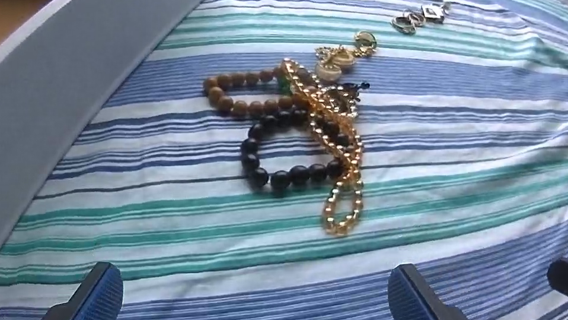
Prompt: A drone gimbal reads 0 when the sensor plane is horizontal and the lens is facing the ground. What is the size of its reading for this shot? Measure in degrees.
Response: 36°

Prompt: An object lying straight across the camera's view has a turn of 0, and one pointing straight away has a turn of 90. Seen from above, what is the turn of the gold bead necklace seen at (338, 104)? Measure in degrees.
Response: 76°

